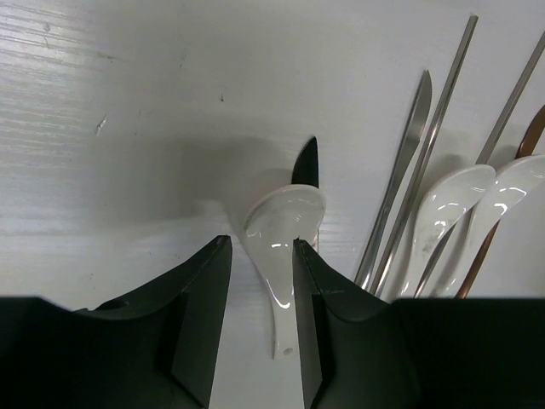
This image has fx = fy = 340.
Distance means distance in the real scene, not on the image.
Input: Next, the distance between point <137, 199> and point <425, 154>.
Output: Around 0.161 m
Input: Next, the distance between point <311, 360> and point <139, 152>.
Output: Around 0.105 m
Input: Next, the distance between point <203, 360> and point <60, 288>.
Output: Around 0.089 m
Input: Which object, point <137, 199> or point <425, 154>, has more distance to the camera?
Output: Point <425, 154>
